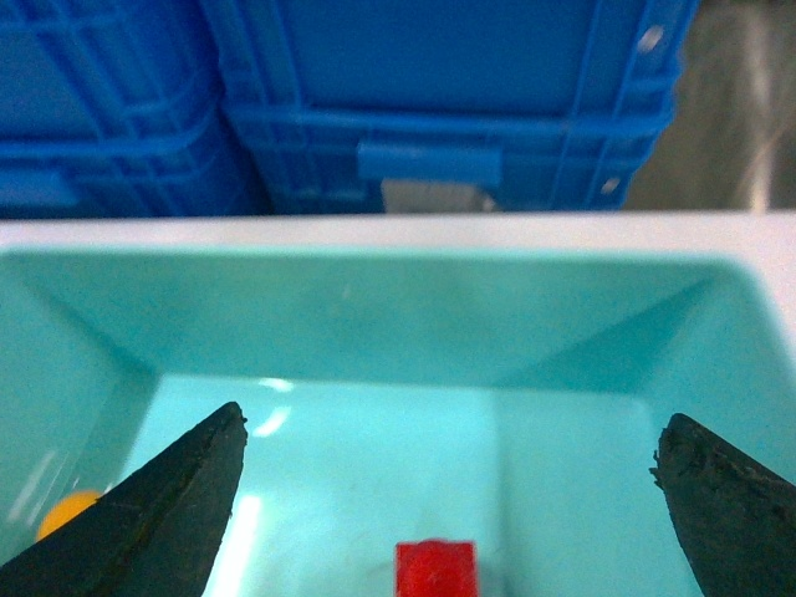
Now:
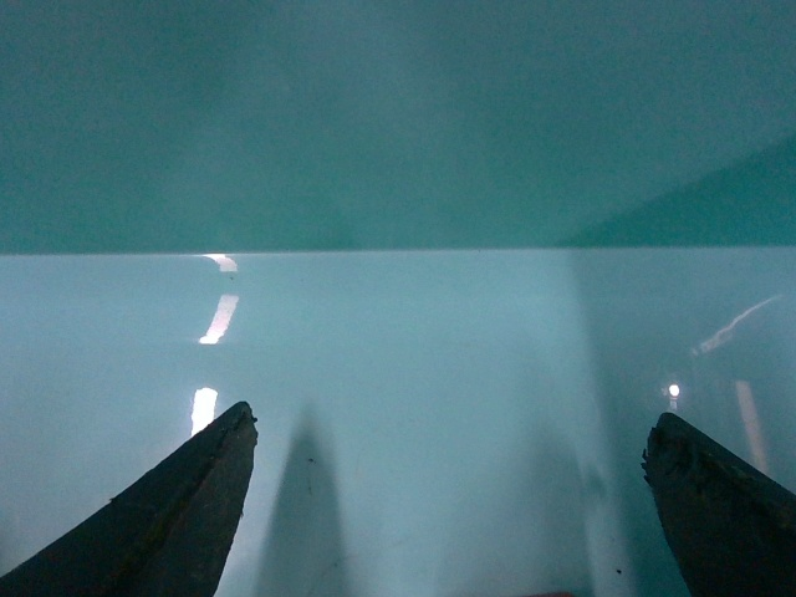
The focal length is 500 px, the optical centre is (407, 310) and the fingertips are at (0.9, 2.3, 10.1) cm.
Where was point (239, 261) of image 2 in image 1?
[290, 387]
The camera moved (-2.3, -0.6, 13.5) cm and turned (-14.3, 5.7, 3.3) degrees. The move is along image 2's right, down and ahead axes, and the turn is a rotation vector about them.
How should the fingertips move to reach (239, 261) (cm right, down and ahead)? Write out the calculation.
Match in image 1: (290, 387)
Lens distortion: too large to triangulate
Depth ~ 13.9 cm
Right of the camera = (x - centre x) * depth / focal length = (239 - 407) * 13.9 / 500 = -4.7 cm
Down from the camera = (y - centre y) * depth / focal length = (261 - 310) * 13.9 / 500 = -1.4 cm
From the fingertips = (right, down, depth) - fingertips = (-4.7, -1.4, 13.9) - (0.9, 2.3, 10.1) = (-5.6, -3.7, 3.8) cm
If I closed now, would that point be between the fingertips? no
